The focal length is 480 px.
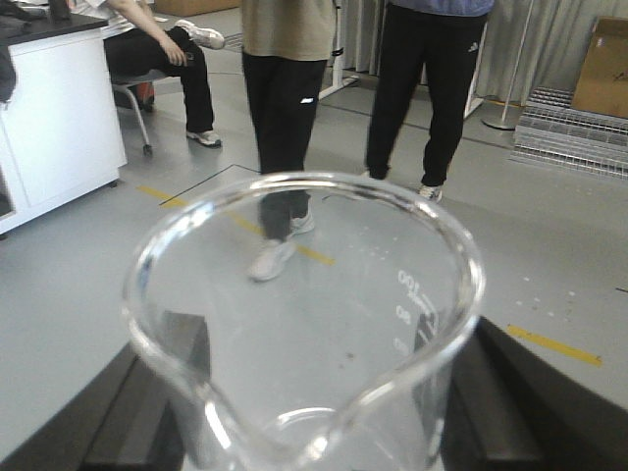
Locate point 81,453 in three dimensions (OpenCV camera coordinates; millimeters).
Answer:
(-35, 35, 73)

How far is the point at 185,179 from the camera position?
252.5 centimetres

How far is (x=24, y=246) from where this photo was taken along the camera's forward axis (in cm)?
199.1

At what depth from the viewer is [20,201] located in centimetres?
203.5

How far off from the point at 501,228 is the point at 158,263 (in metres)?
2.27

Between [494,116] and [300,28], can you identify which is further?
[494,116]

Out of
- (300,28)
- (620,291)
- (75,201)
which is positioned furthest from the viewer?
(75,201)

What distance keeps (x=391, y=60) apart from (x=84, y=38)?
127.9 centimetres

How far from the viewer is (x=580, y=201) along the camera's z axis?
7.930ft

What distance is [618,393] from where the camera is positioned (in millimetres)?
1438

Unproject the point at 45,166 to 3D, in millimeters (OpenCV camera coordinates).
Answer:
(-1143, -226, 2078)

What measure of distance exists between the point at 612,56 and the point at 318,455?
3.24 metres

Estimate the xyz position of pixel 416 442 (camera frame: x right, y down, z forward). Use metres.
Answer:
(0.020, 0.043, 0.095)

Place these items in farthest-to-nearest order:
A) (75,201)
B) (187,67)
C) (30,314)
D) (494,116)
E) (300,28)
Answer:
(494,116) → (187,67) → (75,201) → (30,314) → (300,28)

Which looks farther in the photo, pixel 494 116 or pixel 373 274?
pixel 494 116

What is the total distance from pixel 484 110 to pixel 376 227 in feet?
12.05

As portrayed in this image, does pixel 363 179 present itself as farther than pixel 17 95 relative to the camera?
No

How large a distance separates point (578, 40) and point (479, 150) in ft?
4.00

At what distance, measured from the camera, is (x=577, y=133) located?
2.85 meters

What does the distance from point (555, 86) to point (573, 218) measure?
1.68 m

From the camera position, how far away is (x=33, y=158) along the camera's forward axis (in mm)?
2024

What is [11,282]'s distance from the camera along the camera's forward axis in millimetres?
1798

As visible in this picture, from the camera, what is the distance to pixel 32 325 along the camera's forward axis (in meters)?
1.61
